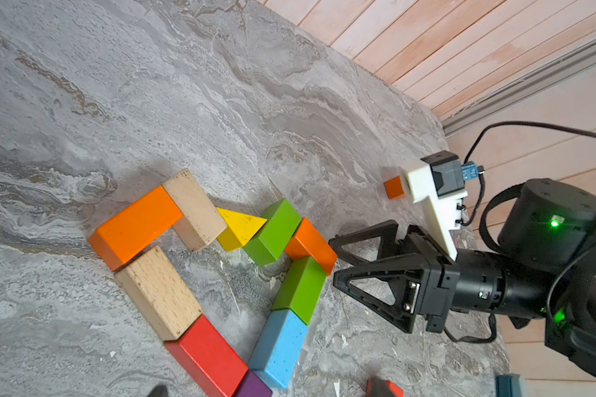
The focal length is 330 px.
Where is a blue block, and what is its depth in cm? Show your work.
Position in the image: (272, 361)
Edges: (259, 339), (297, 356)
Size in the image = √((297 − 259)² + (356 − 339)²) = 42 px
Real size ≈ 3.7 cm
Depth = focal length × real size ÷ size in the image = 330 × 3.7 ÷ 42 = 29.1 cm
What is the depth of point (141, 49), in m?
0.314
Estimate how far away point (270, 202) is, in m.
0.364
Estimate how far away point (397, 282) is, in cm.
29.9
